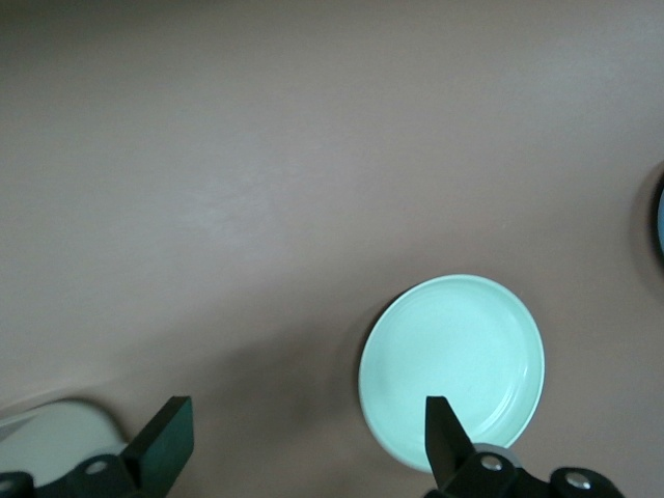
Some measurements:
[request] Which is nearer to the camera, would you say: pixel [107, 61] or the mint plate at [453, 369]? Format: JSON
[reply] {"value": "pixel [107, 61]"}
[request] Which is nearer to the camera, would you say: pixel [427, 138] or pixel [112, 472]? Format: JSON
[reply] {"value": "pixel [112, 472]"}
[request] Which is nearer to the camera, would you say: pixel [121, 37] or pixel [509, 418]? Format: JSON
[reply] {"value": "pixel [121, 37]"}
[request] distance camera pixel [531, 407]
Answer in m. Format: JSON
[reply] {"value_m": 0.422}
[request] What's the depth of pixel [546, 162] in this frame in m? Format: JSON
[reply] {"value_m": 0.444}
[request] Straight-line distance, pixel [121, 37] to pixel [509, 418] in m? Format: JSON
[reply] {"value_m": 0.538}
